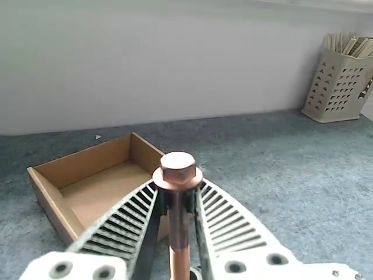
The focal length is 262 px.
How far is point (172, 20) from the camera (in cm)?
44.1
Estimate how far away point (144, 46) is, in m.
0.449
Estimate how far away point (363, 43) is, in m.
0.554
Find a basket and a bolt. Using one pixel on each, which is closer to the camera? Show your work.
Basket: at (341, 76), depth ≈ 56.2 cm
Bolt: at (177, 169), depth ≈ 11.1 cm
Depths: 11.1 < 56.2
Answer: bolt
